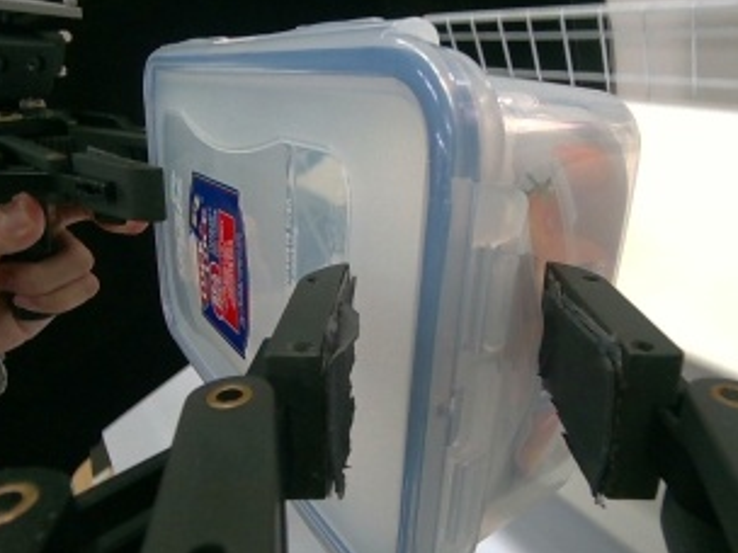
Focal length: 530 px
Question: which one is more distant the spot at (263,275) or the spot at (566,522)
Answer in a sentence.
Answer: That would be the spot at (566,522).

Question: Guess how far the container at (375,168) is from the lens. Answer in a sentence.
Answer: The camera is 101 mm from the container at (375,168).

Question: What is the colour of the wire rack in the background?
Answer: The wire rack is white.

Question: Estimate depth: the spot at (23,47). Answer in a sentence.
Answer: It's about 257 mm away.

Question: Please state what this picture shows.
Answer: The picture shows a clear plastic food container with a latching lid, positioned by the black jaws of a gripper, with another black gripper device and a person's hand at the left.

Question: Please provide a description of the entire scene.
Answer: A translucent storage container with a label on its lid is tilted on its side, and reddish-orange items are visible inside it. Two black gripper jaws extend from the bottom of the view, while a hand and another black mechanism appear on the left. The background includes a white wire rack, a bright pale surface and a dark area.

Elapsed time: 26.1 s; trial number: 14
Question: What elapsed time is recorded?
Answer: The recorded elapsed time is 26.1 s.

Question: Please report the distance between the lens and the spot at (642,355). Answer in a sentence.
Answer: The camera is 68 mm from the spot at (642,355).

